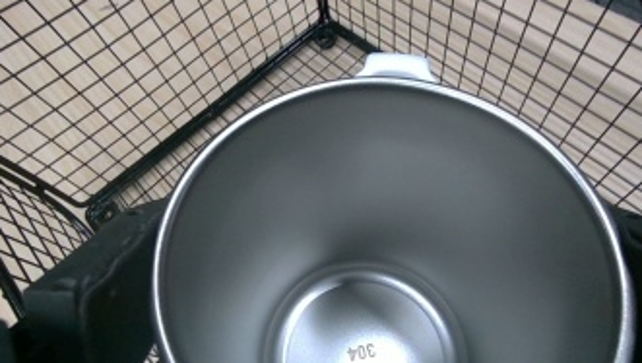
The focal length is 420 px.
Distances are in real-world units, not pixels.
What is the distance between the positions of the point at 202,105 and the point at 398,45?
136mm

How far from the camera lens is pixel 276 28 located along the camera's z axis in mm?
284

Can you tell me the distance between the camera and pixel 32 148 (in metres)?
0.287

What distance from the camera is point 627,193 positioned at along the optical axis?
215 millimetres

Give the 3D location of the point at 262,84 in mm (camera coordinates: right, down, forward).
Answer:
(-38, -64, 282)

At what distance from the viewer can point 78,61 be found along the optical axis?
1.046 ft

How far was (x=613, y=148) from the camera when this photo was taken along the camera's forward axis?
0.208 metres

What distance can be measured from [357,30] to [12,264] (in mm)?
260

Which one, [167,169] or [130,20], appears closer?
[167,169]

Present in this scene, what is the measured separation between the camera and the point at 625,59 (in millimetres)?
251

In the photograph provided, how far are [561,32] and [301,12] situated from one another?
0.177 meters

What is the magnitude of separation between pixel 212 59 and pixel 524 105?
0.683 feet

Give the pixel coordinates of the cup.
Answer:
(381, 197)

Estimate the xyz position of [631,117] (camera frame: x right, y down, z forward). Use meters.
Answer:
(0.176, -0.036, 0.232)

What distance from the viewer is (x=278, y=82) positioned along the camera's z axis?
28.2 centimetres

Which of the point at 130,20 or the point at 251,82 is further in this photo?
the point at 130,20

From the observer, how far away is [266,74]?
0.931 ft
